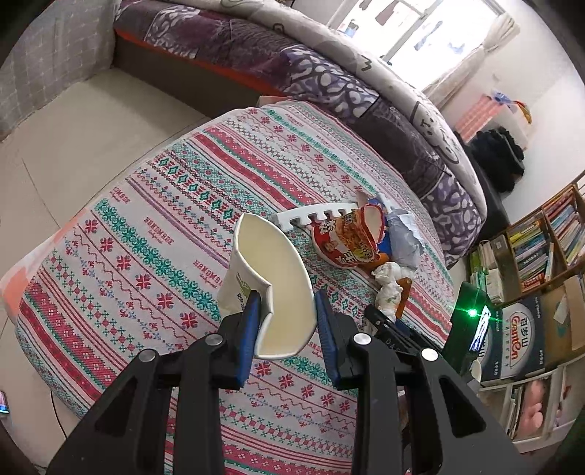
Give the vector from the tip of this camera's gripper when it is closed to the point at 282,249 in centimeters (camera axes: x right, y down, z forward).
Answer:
(-0.4, -3.0, 1.4)

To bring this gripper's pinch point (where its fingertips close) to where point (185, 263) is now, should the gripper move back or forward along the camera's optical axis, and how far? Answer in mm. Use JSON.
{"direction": "forward", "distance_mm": 74}

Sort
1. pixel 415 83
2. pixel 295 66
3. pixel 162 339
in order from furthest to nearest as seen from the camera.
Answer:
1. pixel 415 83
2. pixel 295 66
3. pixel 162 339

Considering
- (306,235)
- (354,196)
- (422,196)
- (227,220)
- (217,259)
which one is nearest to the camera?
(217,259)

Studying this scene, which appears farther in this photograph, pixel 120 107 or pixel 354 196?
pixel 120 107

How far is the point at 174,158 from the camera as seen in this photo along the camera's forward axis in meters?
0.242

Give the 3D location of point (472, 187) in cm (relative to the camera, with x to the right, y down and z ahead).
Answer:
(58.1, -17.2, 51.5)

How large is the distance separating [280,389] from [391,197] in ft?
1.275

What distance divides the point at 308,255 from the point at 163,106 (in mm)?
782

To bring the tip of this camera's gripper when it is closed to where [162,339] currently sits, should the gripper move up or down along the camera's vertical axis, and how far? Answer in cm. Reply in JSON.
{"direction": "down", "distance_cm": 5.2}

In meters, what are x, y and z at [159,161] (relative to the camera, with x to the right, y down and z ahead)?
(-0.157, -0.099, 0.231)

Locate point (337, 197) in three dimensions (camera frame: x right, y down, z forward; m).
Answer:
(0.078, -0.071, 0.345)

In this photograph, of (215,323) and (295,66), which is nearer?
(215,323)

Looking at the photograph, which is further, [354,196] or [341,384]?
[354,196]

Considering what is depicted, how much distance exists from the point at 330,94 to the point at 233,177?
37.2cm

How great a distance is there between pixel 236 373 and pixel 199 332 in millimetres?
143

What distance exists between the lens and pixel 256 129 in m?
0.336

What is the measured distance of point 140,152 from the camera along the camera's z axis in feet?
1.717

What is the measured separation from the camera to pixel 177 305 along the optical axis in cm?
18.5

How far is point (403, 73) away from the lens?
5.604 feet

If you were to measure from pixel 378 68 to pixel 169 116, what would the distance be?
69.1 cm

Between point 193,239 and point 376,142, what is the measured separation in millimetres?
479

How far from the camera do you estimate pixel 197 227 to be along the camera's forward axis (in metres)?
0.225

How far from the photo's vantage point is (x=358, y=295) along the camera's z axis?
0.285m

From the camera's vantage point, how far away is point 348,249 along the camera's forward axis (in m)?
0.251

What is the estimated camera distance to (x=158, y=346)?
0.162 metres

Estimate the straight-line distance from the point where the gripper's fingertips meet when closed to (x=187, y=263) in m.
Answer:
0.125
